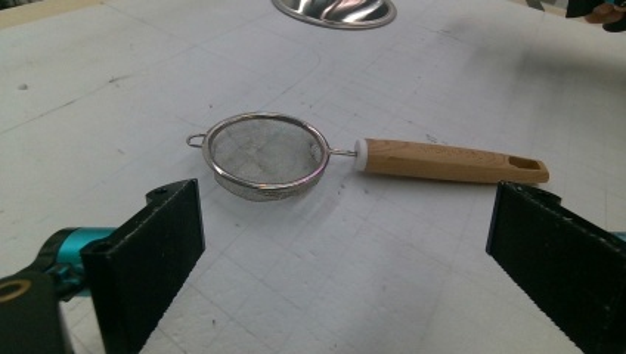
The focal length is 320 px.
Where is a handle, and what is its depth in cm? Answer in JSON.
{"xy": [391, 158], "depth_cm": 18.1}
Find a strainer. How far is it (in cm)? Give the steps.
Location: (266, 151)
Opposite edges: (204, 156), (518, 156)
Apparent span = 518 - 204 = 314 px
Actual span ≈ 18.9 cm
Depth = focal length * actual span / apparent span = 320 * 18.9 / 314 = 19.3 cm
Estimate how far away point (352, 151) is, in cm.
20.4
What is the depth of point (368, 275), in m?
0.145
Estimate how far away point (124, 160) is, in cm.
17.8
